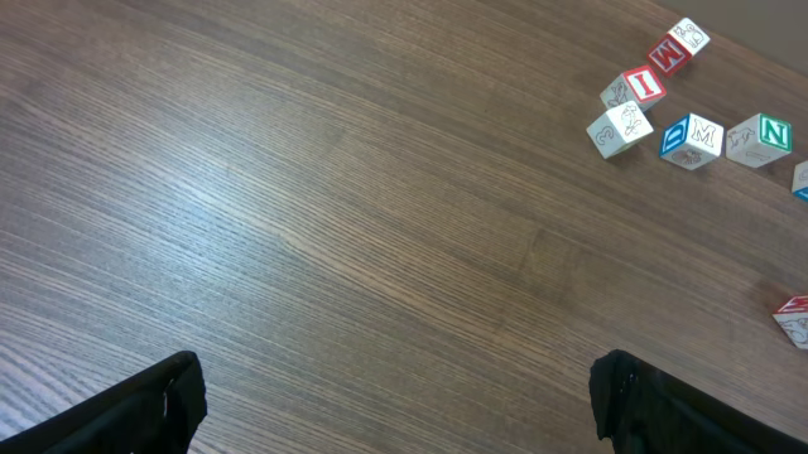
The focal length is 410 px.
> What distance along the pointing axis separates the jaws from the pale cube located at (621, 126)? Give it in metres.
0.245 m
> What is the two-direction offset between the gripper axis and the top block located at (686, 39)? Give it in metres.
right 0.242 m and up 0.065 m
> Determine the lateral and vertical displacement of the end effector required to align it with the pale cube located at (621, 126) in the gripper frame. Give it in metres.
right 0.166 m and up 0.005 m
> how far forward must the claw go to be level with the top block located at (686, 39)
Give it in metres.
0.315 m
